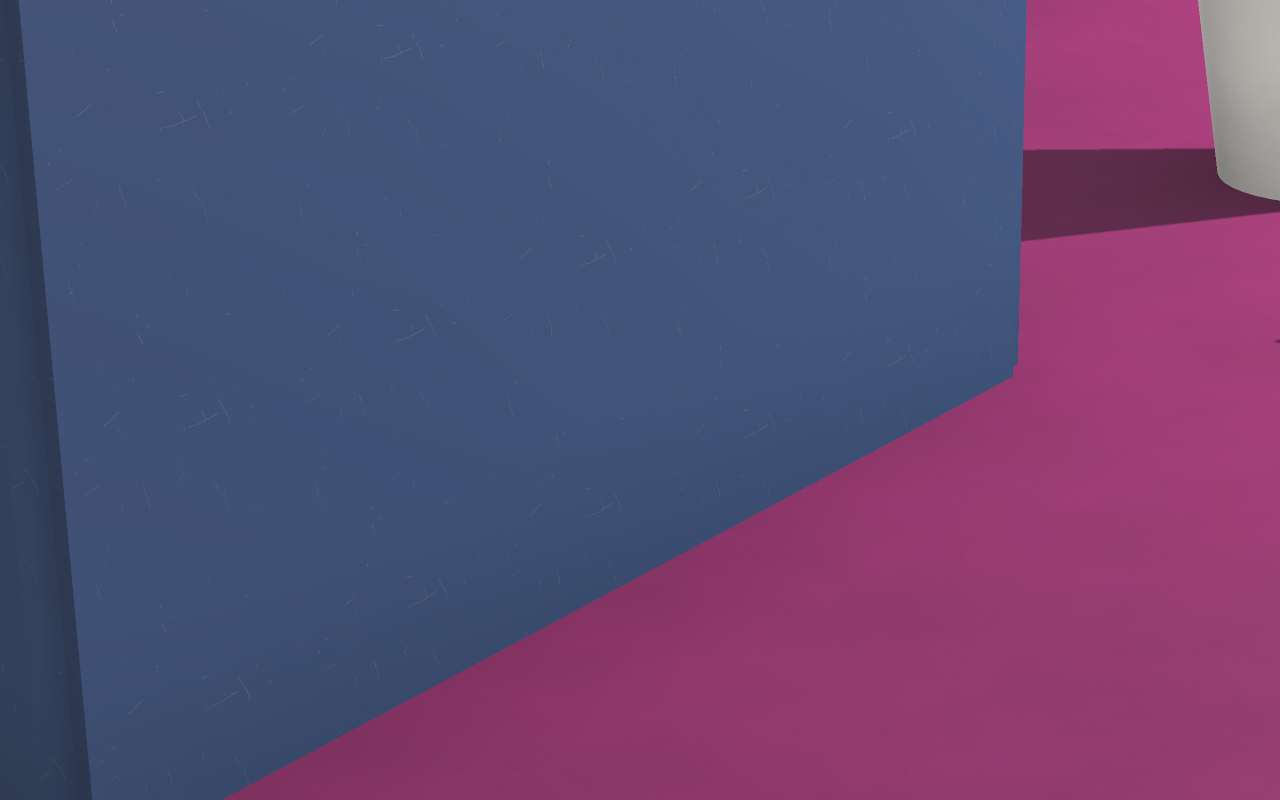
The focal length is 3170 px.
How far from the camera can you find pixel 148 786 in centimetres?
53.9

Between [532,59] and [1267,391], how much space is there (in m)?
0.231

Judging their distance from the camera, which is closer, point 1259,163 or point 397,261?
point 397,261

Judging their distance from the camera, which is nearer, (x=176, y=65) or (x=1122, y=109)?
(x=176, y=65)

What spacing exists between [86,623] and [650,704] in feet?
0.380

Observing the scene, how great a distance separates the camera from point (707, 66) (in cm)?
62.1

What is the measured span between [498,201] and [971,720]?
0.128m

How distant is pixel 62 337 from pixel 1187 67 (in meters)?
0.567

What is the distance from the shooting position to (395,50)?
1.801ft

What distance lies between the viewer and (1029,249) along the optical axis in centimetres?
82.9

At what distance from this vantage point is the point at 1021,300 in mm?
792

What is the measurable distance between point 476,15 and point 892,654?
14.6 cm

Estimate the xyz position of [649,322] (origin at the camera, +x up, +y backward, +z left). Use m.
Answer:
(0.015, -0.624, -0.002)

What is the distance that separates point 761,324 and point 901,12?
0.246ft

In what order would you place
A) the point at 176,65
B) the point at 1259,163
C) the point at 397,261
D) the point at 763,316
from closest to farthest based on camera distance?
the point at 176,65
the point at 397,261
the point at 763,316
the point at 1259,163

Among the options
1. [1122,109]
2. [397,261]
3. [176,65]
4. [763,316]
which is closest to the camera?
[176,65]

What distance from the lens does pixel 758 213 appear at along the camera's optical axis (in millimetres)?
646

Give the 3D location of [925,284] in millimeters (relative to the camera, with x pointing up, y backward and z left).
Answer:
(26, -702, -63)

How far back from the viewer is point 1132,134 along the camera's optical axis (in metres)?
0.926

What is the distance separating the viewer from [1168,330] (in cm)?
76.9

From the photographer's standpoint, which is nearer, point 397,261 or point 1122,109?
point 397,261

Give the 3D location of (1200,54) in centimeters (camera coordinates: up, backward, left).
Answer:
(11.0, -100.9, -17.8)

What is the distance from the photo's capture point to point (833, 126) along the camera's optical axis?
661 millimetres
